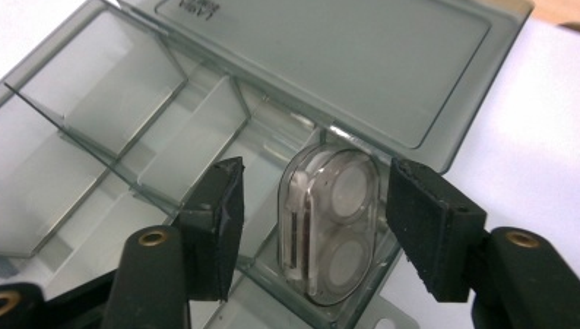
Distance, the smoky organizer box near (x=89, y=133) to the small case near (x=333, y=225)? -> about 0.123 m
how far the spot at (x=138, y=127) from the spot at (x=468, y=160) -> about 0.179 m
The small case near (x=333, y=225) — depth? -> about 0.119 m
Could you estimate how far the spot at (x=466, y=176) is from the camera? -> about 0.158 m
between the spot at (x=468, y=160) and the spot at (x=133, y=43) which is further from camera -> the spot at (x=133, y=43)
